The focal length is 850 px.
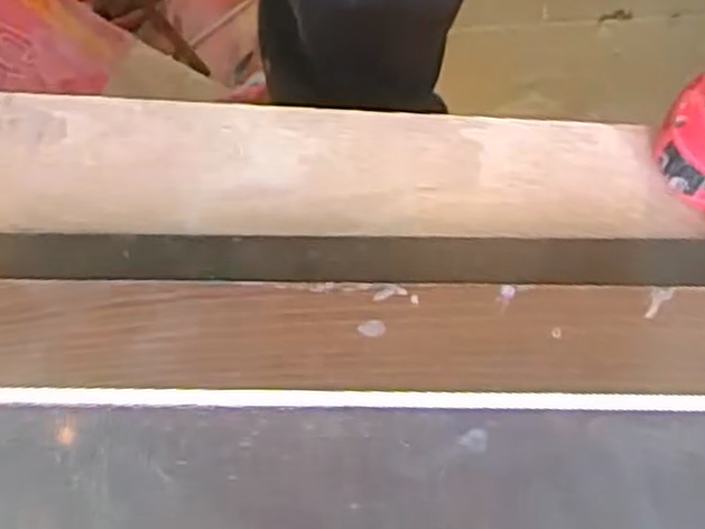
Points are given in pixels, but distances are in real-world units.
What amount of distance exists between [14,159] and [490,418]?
10.02 inches

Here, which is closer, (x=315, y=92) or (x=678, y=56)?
(x=315, y=92)

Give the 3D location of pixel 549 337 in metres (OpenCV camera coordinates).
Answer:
(0.080, 0.030, 0.345)

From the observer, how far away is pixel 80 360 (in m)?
0.345

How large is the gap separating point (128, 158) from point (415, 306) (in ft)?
0.527

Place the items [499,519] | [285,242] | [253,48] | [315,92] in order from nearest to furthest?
[499,519] → [285,242] → [315,92] → [253,48]

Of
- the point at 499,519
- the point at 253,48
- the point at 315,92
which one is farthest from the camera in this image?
the point at 253,48

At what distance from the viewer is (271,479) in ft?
1.127

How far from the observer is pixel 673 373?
34.3 centimetres

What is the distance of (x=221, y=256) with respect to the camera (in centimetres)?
38.6

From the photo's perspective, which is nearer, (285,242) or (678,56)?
(285,242)

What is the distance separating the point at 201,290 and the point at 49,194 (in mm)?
100

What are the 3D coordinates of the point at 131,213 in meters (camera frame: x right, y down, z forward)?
(-0.104, -0.024, 0.396)

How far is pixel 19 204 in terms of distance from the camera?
396 millimetres

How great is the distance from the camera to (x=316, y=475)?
345 mm

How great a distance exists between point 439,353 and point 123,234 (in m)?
0.158

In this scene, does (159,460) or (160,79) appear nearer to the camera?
(159,460)

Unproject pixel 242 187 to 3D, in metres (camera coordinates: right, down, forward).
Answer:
(-0.053, -0.037, 0.403)

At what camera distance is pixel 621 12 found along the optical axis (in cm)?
96.1

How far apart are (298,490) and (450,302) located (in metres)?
0.099

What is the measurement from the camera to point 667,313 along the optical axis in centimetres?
35.2

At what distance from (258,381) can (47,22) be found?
50.6cm

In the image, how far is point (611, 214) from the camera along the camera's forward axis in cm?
40.1
